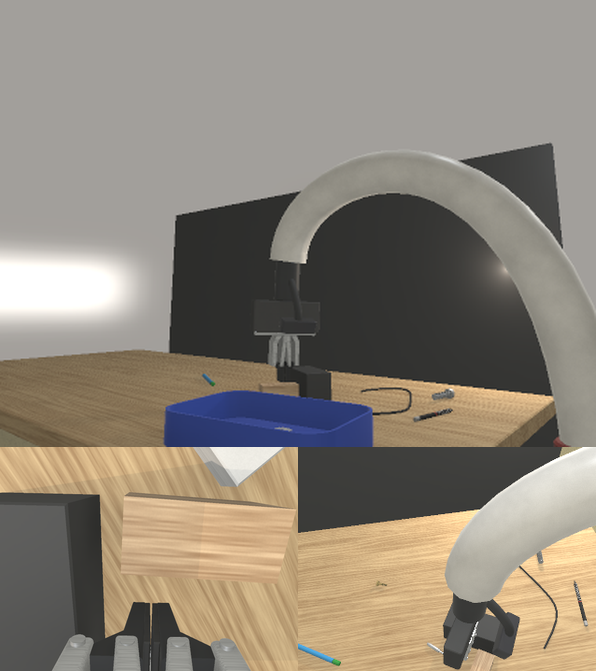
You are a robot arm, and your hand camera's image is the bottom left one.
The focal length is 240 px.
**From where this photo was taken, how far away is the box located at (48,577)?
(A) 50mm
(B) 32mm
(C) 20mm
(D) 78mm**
D

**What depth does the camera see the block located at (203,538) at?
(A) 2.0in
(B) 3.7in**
B

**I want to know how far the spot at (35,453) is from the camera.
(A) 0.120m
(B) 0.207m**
A

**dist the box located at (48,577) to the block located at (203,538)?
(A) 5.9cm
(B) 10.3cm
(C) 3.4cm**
A

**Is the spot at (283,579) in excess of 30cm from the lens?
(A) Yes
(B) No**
B

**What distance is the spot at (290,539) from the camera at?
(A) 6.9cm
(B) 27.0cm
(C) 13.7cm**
C

